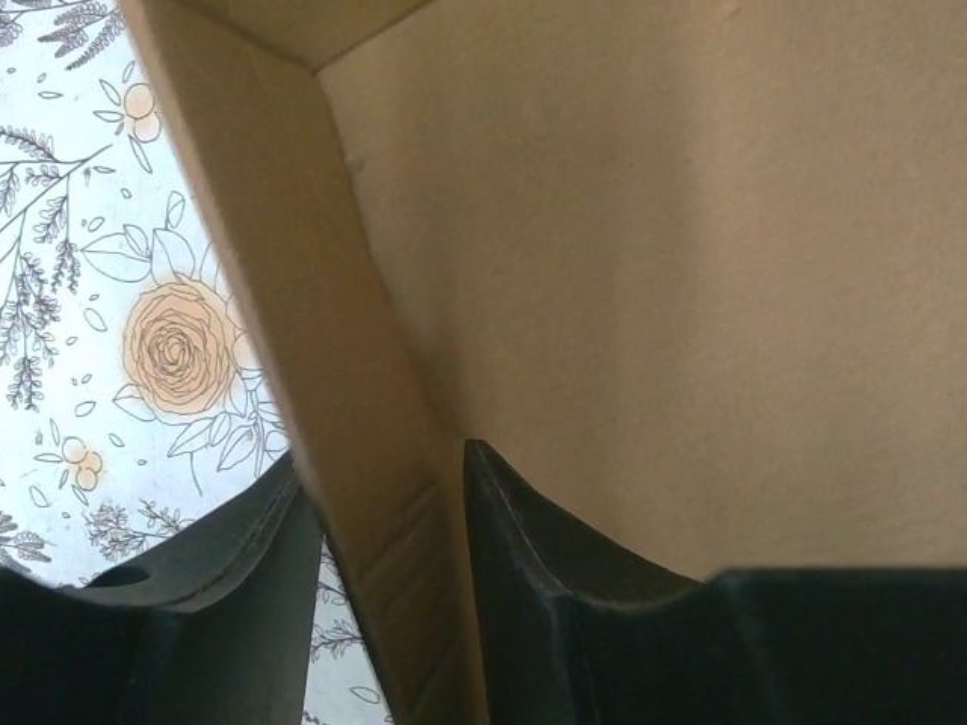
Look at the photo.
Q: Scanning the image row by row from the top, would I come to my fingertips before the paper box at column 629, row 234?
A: no
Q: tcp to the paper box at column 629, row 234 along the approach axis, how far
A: 3.3 cm
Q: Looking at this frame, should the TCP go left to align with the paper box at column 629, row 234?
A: no
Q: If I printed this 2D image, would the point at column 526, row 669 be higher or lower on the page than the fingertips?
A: lower
